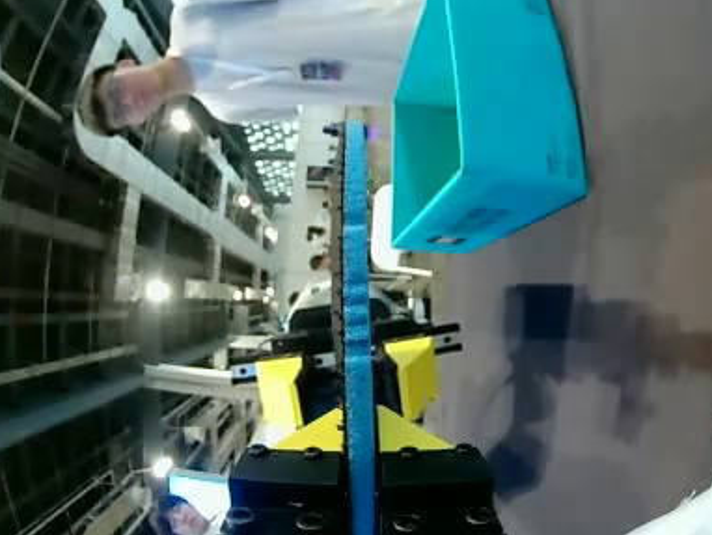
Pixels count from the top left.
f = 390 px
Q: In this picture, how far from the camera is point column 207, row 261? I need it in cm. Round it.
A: 765 centimetres.
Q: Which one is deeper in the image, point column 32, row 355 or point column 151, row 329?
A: Point column 151, row 329.
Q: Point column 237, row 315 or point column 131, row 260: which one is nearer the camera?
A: Point column 131, row 260.
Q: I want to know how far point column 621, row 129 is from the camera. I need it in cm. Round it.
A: 28 centimetres.
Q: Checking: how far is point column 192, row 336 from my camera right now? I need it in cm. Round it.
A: 755 centimetres.
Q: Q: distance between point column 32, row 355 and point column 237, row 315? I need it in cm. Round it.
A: 451 centimetres.
